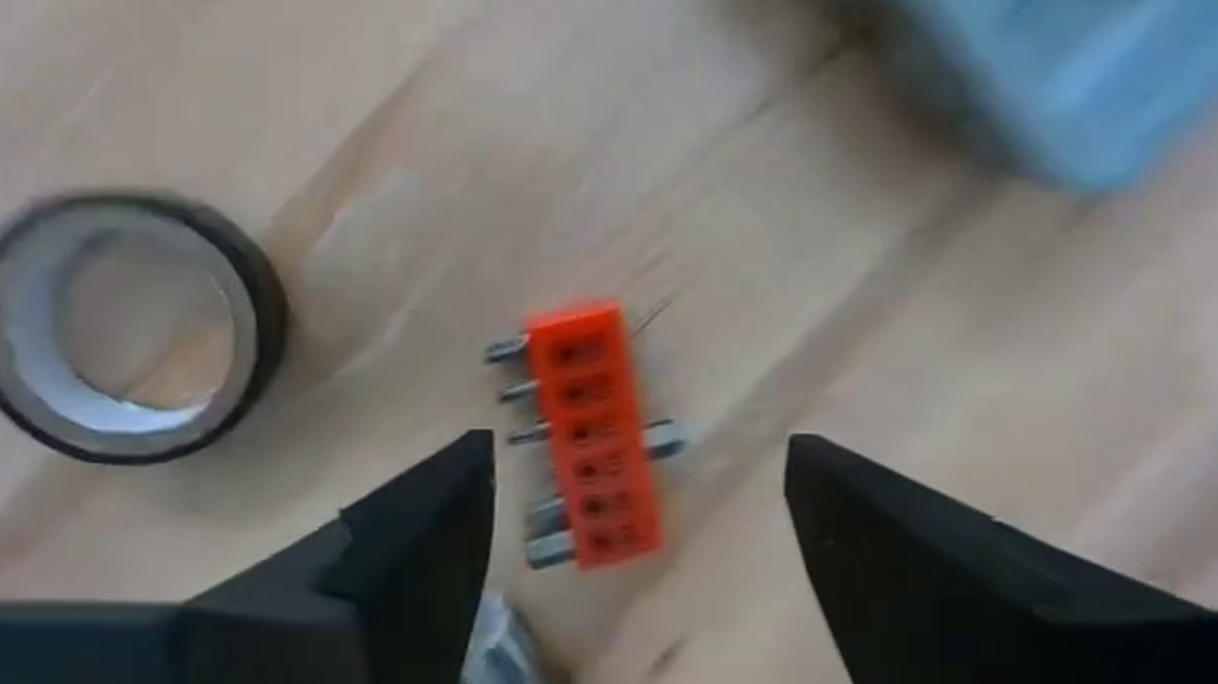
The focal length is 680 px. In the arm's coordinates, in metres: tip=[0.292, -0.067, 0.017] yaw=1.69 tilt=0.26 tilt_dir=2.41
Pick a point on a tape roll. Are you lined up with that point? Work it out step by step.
Tape roll: pixel (120, 325)
Spot straight below the gripper: (606, 423)
Offset right in the image ≈ -0.085 m
Offset up in the image ≈ 0.020 m
Image right, in the arm's axes = (cos(yaw), sin(yaw)) = (cos(1.69), sin(1.69)) = (-0.119, 0.993)
Image up, in the arm's axes = (-sin(yaw), cos(yaw)) = (-0.993, -0.119)
Move = offset right · image right + offset up · image up = -0.085 · (-0.119, 0.993) + 0.020 · (-0.993, -0.119) = (-0.010, -0.087) m
Goal = tip + move = (0.292, -0.067) + (-0.010, -0.087) = (0.282, -0.154) m
Distance to move = √((-0.010)² + (-0.087)²) = 0.088 m
Lined up (within 0.02 m)? 0.088 ≥ 0.02, so no
